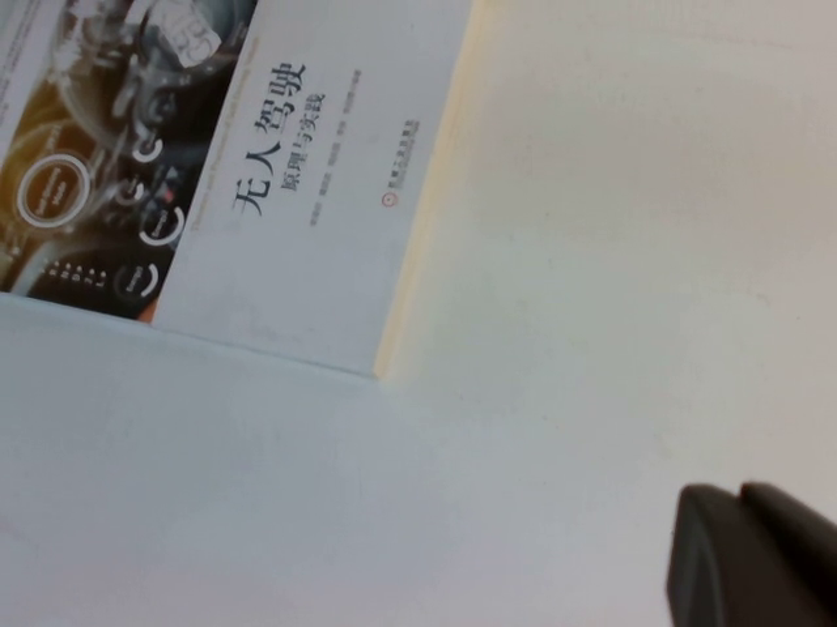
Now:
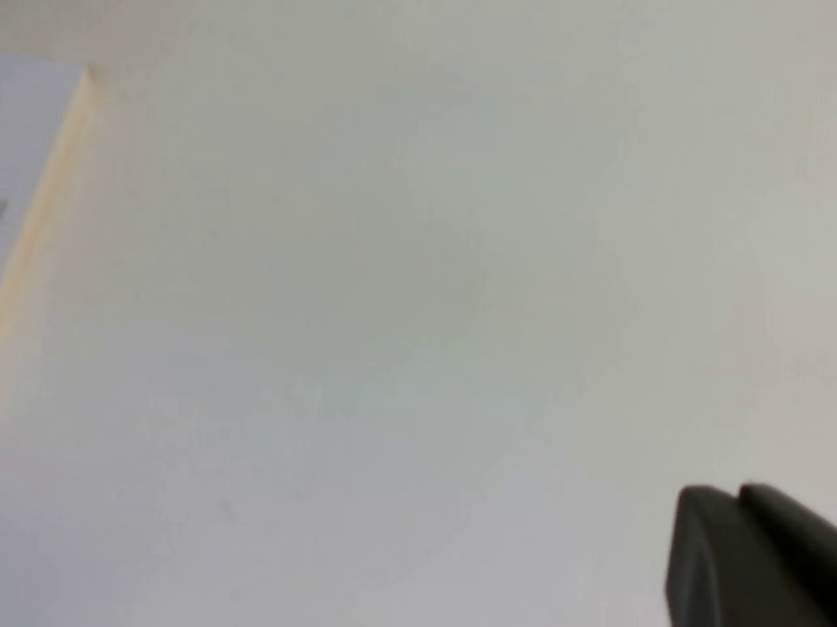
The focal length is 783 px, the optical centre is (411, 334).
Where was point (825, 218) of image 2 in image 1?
out of view
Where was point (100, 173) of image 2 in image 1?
[504, 76]
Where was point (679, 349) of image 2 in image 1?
out of view
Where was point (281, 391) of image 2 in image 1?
[711, 320]
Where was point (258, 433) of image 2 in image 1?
[684, 367]
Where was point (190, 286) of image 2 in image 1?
[603, 200]
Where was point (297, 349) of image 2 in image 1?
[729, 271]
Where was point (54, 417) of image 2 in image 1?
[473, 340]
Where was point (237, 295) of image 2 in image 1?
[656, 209]
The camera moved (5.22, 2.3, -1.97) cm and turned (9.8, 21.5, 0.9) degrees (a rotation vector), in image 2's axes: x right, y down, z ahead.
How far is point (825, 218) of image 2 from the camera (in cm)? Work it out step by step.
Same point in image 1: out of view, so can't triangulate
Depth ≈ 41.1 cm
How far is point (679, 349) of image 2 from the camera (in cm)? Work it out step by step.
Same point in image 1: out of view, so can't triangulate
Depth ≈ 36.8 cm
